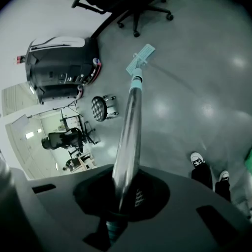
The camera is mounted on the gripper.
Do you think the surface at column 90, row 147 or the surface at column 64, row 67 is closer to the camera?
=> the surface at column 64, row 67
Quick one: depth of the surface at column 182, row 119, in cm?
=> 55.6 cm
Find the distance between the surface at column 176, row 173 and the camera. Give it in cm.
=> 70.2 cm
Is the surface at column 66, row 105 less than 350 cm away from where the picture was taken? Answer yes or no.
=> yes
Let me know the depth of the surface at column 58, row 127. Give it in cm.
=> 494.6 cm
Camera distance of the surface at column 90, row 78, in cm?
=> 104.3 cm
